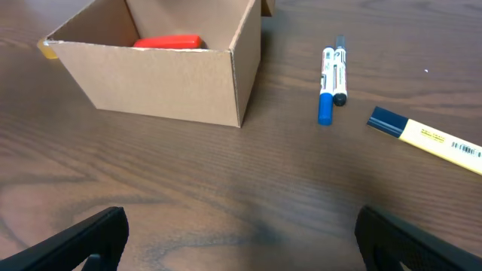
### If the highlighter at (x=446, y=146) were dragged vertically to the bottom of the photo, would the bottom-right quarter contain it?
yes

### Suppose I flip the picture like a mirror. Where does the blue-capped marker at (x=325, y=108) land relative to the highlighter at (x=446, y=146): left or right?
right

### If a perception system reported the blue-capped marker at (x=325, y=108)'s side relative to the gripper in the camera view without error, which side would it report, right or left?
right

